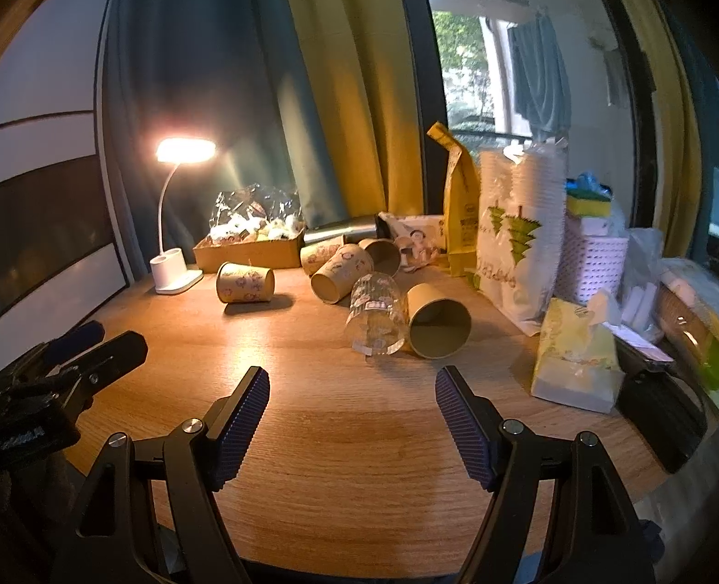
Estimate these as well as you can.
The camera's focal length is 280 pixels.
Let me know the depth of the wooden table near (357, 429). Give it in metres.
approx. 0.222 meters
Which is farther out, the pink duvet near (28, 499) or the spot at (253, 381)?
The camera can't see the pink duvet from here.
